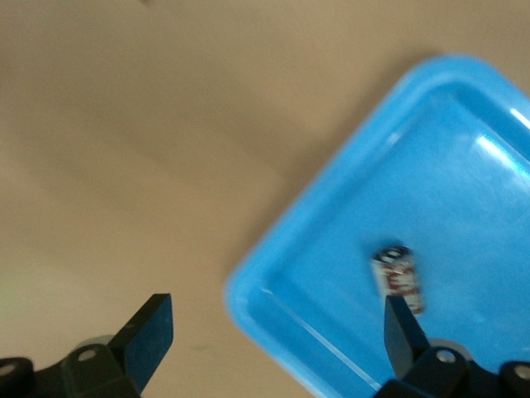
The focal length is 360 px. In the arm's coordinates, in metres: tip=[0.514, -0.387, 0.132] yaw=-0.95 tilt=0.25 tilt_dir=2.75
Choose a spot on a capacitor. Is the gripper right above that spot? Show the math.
Capacitor: at (398, 277)
Where the gripper would land: (321, 222)
Offset right in the picture: about 0.059 m
Offset up in the picture: about -0.027 m
Picture right, in the arm's axes = (cos(yaw), sin(yaw)) = (cos(-0.95), sin(-0.95)) = (0.582, -0.813)
Picture up, in the arm's axes = (-sin(yaw), cos(yaw)) = (0.813, 0.582)
Move = offset right * picture right + offset up * picture up = 0.059 * (0.582, -0.813) + (-0.027) * (0.813, 0.582) = (0.012, -0.064) m
Goal = tip + move = (0.514, -0.387) + (0.012, -0.064) = (0.526, -0.451) m
Length of the move = sqrt(0.012^2 + (-0.064)^2) = 0.065 m
Lined up (within 0.02 m)? 0.065 >= 0.02, so no
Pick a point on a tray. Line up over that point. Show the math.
Tray: at (521, 230)
Where the gripper would land: (321, 222)
Offset right in the picture: about 0.144 m
Offset up in the picture: about 0.002 m
Picture right, in the arm's axes = (cos(yaw), sin(yaw)) = (cos(-0.95), sin(-0.95)) = (0.582, -0.813)
Picture up, in the arm's axes = (-sin(yaw), cos(yaw)) = (0.813, 0.582)
Move = offset right * picture right + offset up * picture up = 0.144 * (0.582, -0.813) + 0.002 * (0.813, 0.582) = (0.085, -0.116) m
Goal = tip + move = (0.514, -0.387) + (0.085, -0.116) = (0.599, -0.503) m
Length of the move = sqrt(0.085^2 + (-0.116)^2) = 0.144 m
Lined up already (within 0.02 m)? 0.144 >= 0.02, so no
